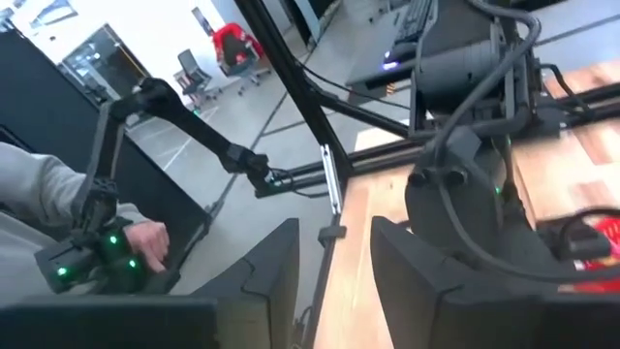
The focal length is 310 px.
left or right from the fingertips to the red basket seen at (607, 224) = right
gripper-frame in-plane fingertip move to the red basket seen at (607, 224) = 13.4 inches to the right, 4.9 inches down
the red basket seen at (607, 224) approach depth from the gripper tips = 8.9 inches
